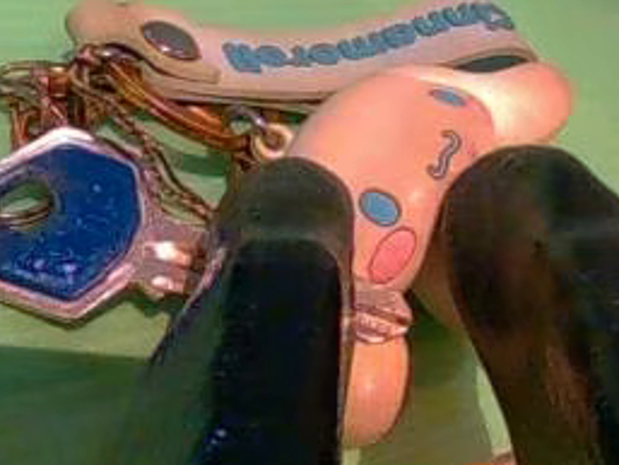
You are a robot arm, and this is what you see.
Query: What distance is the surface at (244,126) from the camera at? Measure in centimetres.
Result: 12.6
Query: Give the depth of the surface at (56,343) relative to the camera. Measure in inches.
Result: 4.0
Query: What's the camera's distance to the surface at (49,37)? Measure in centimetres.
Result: 12.5
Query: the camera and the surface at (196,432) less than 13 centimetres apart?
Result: yes
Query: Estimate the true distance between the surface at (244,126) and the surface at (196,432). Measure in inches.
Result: 2.6
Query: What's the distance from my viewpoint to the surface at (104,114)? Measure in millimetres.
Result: 130
